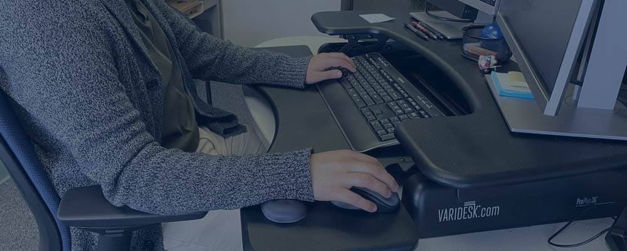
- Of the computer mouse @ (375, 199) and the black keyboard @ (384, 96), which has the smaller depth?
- the computer mouse
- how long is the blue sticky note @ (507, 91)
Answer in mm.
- 99 millimeters
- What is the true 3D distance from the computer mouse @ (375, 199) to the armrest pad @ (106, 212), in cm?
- 48.4 centimeters
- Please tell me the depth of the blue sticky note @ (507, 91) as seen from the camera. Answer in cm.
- 148.1 centimeters
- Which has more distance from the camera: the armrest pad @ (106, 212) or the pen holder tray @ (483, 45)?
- the pen holder tray
